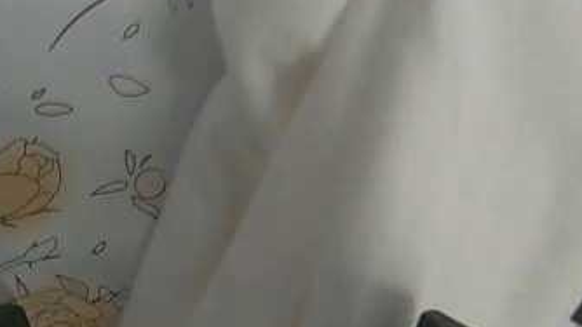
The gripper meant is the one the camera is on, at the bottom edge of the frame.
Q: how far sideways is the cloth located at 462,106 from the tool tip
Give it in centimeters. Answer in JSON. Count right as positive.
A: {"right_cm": 4.5}
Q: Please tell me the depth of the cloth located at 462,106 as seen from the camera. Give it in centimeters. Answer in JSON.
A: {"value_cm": 12.4}
